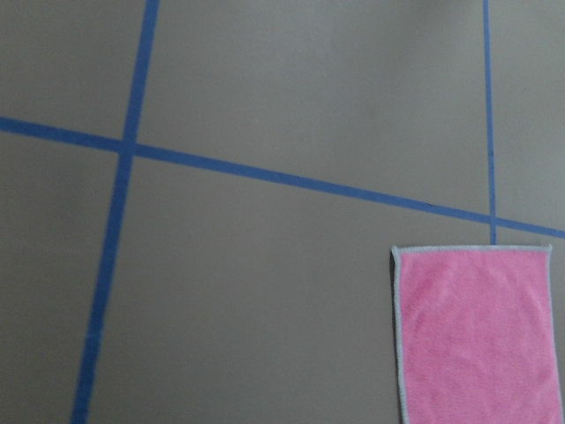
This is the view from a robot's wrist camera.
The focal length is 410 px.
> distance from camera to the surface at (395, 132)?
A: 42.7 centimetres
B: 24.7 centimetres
A
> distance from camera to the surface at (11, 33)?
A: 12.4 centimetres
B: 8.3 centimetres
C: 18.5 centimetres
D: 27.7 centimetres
D
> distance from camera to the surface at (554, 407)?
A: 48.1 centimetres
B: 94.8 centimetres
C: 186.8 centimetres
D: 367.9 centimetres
A
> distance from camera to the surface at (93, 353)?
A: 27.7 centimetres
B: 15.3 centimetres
A
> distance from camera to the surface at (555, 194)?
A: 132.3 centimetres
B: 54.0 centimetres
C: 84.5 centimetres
B
